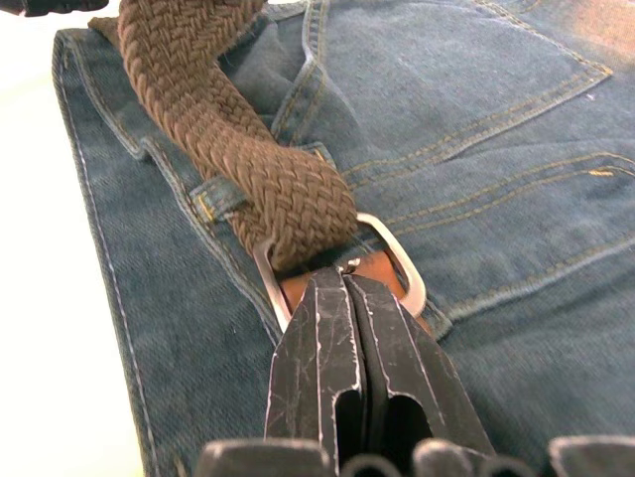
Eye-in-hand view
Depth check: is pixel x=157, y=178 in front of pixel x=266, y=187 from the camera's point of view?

no

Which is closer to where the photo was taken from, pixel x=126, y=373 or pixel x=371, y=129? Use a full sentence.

Weighing pixel x=126, y=373 against pixel x=371, y=129 for camera distance, the nearer is pixel x=126, y=373.

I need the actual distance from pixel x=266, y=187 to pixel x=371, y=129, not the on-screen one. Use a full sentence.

Going straight from pixel x=266, y=187 to pixel x=371, y=129 covers 8.0 cm.

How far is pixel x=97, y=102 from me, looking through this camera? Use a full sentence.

Pixel x=97, y=102 appears at a camera distance of 16.6 cm.

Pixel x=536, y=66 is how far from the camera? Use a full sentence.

Looking through the camera, pixel x=536, y=66 is about 21.8 cm away.

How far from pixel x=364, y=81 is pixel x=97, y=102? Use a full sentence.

The real-world distance between pixel x=97, y=102 and pixel x=364, y=81 is approximately 12.4 cm.

